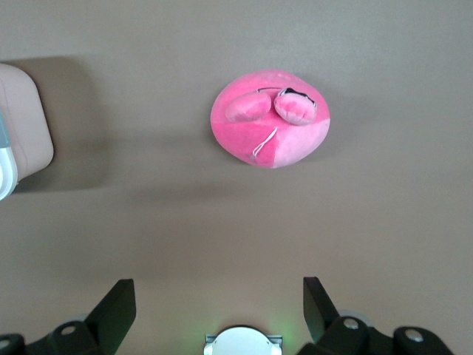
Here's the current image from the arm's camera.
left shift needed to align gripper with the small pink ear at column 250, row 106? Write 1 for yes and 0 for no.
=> 0
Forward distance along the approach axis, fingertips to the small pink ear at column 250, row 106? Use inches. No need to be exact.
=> 8 in
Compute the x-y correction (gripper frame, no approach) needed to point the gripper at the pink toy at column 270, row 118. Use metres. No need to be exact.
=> 0.06 m to the right; 0.11 m up
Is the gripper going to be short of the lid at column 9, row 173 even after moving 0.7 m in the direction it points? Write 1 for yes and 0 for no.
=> 0
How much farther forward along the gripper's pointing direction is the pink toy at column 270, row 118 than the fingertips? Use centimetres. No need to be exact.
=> 23 cm
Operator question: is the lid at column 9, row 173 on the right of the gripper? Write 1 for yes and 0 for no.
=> 0
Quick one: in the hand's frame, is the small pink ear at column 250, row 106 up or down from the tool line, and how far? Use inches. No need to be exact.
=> 5 in up
